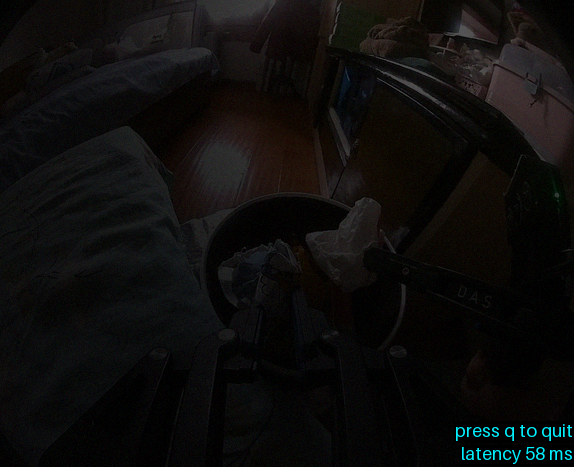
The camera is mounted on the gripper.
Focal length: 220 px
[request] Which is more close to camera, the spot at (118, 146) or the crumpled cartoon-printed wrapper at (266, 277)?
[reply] the crumpled cartoon-printed wrapper at (266, 277)
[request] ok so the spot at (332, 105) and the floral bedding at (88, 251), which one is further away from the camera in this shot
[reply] the spot at (332, 105)
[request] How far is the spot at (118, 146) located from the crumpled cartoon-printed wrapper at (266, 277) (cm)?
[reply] around 26.4 cm
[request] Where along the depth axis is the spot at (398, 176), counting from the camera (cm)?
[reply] around 34.9 cm
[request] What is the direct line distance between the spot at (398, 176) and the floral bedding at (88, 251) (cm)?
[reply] around 43.2 cm
